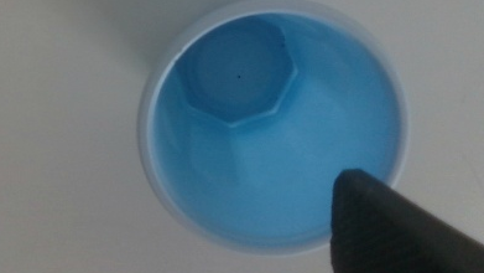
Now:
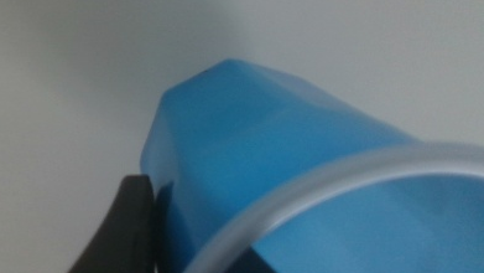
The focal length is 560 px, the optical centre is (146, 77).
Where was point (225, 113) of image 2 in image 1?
[229, 52]
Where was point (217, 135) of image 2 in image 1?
[223, 68]
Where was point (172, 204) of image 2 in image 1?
on the gripper
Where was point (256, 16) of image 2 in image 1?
out of view
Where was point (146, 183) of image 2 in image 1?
on the gripper
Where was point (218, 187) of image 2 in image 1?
[225, 106]
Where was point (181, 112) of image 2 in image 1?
[196, 50]
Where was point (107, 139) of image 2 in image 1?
[142, 71]
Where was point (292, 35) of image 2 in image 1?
out of view
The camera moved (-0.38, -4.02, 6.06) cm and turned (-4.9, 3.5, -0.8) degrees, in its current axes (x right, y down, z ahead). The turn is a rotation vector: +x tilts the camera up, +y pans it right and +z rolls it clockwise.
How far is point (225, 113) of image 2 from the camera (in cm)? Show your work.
Same point in image 1: (229, 52)
Lens distortion: small
Corrected for the turn = (229, 52) rotated by (4.9, -3.5, 0.8) degrees = (195, 5)
Disparity in y = 5 − 113 = -108 px
Pixels from centre = 5 − 77 = -72 px
Depth = (focal length × move down − pixels from centre × move ahead) / disparity = (560 × (-4.02) − (-72) × 6.06) / (-108) = (-2251.2 − (-436.32)) / (-108) = -1814.88 / (-108) = 16.8 cm
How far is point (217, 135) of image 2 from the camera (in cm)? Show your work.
Same point in image 1: (223, 68)
Lens distortion: small
Corrected for the turn = (223, 68) rotated by (4.9, -3.5, 0.8) degrees = (189, 21)
Disparity in y = 21 − 135 = -114 px
Pixels from centre = 21 − 77 = -56 px
Depth = (focal length × move down − pixels from centre × move ahead) / disparity = (560 × (-4.02) − (-56) × 6.06) / (-114) = (-2251.2 − (-339.36)) / (-114) = -1911.84 / (-114) = 16.8 cm
